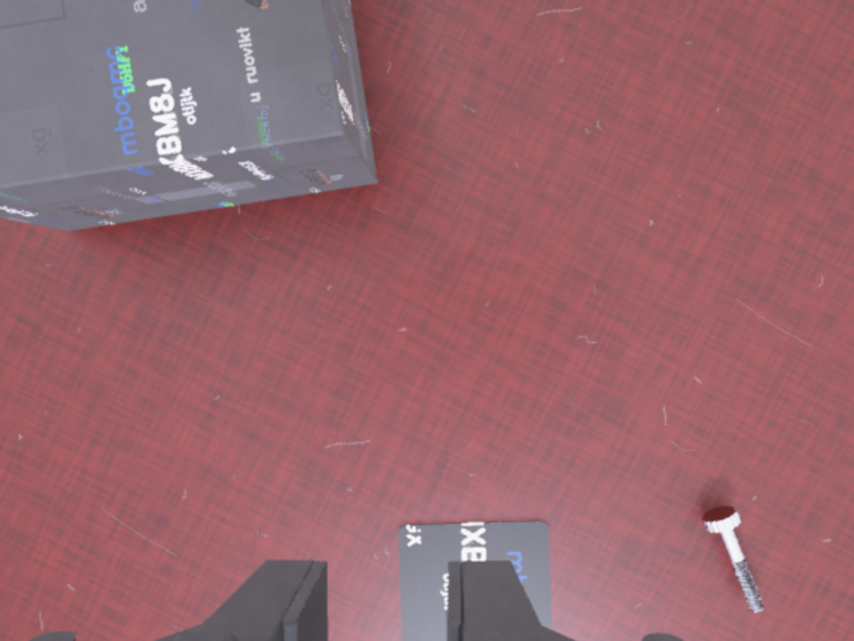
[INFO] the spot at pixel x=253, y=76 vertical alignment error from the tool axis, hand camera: Up: 10.5 cm.
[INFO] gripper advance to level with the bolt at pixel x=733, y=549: 12.6 cm.
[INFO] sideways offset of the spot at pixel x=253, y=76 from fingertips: Left: 4.1 cm.
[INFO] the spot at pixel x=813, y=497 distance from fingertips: 19.2 cm.
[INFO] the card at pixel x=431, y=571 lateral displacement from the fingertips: Right: 0.1 cm.
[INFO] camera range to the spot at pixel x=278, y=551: 23.3 cm.
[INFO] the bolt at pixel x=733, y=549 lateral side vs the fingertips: Right.
